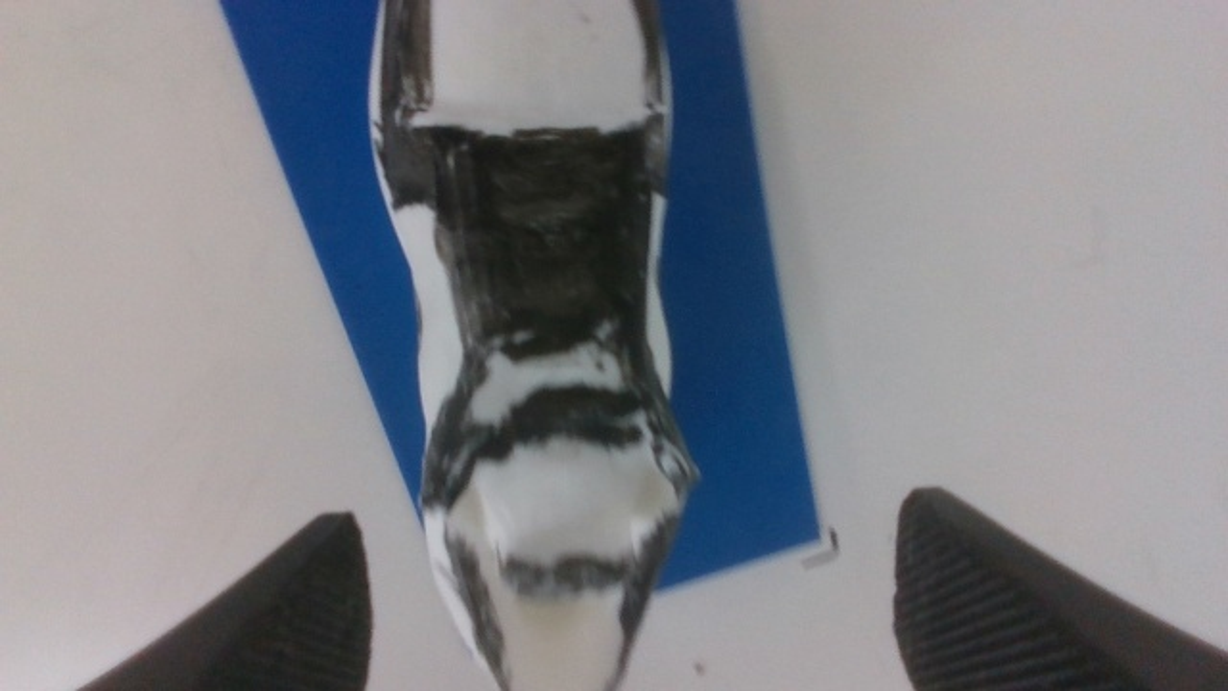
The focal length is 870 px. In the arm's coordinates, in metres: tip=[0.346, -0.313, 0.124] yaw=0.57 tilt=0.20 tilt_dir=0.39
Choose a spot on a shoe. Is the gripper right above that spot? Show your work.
Shoe: pixel (542, 365)
Going straight down, the gripper lands at: (617, 472)
Gap right in the picture: about -0.009 m
Gap up in the picture: about 0.013 m
Picture right, in the arm's axes = (cos(yaw), sin(yaw)) = (cos(0.57), sin(0.57)) = (0.842, 0.540)
Picture up, in the arm's axes = (-sin(yaw), cos(yaw)) = (-0.540, 0.842)
Move = gap right * picture right + gap up * picture up = -0.009 * (0.842, 0.540) + 0.013 * (-0.540, 0.842) = (-0.015, 0.006) m
Target = tip + move = (0.346, -0.313) + (-0.015, 0.006) = (0.331, -0.307) m
Distance to move = sqrt((-0.015)^2 + 0.006^2) = 0.016 m
Lined up (within 0.02 m)? 0.016 < 0.02, so yes
